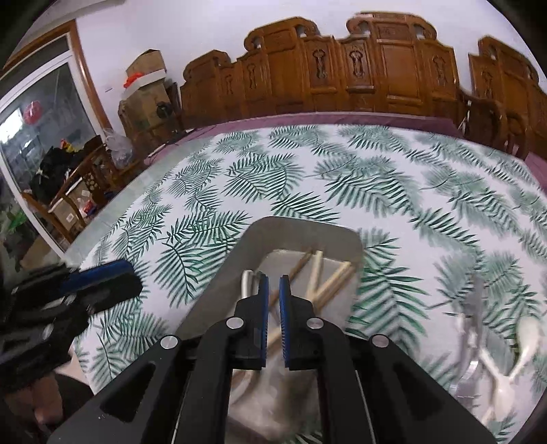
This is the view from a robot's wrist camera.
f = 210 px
[request] How far from the camera would you say the surface at <312, 112> is, in m? Round it. Number only.
[reply] 1.11
[request] Estimate how far from the lens the surface at <405, 107> is. I need it in m. Round it. Number only.
[reply] 0.81
[request] how far the surface at <356, 292> from the surface at <312, 112>
I need it in m. Round it. Number only.
[reply] 1.21
[request] What's the camera's distance to the surface at <368, 137>, in m? Round it. Number only.
[reply] 0.44
